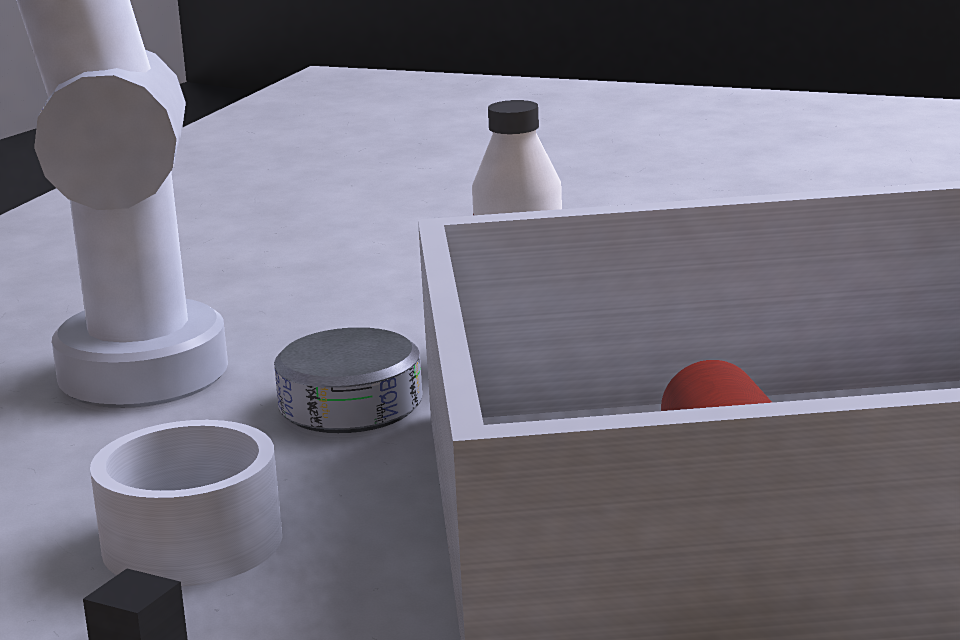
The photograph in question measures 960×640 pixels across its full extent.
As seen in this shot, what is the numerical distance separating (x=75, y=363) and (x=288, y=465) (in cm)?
16.8

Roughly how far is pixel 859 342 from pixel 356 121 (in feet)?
2.487

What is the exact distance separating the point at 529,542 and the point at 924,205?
38.5 cm

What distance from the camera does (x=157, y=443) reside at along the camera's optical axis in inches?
37.86

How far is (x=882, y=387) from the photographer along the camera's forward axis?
3.539 feet

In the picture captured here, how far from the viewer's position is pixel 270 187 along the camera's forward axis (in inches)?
60.39

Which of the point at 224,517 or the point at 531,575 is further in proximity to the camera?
the point at 224,517

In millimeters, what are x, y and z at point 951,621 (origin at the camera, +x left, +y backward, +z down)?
(-204, -805, 130)

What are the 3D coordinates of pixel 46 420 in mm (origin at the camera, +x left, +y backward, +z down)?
(257, -1102, 59)

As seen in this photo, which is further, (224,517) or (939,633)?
(224,517)

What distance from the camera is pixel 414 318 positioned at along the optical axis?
1.231 meters

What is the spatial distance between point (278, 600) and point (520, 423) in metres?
0.185

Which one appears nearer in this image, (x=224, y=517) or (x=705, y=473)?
(x=705, y=473)

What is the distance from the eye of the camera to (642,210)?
103.1 cm

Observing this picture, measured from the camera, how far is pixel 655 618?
2.601 feet

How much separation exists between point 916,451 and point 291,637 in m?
0.293

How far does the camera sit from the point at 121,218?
1.091m

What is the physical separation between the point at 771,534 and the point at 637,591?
61 mm

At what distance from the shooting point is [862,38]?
386.1cm

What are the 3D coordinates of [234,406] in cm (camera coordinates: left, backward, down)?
(14.6, -110.8, 5.1)

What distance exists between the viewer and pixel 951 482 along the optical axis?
2.562 feet
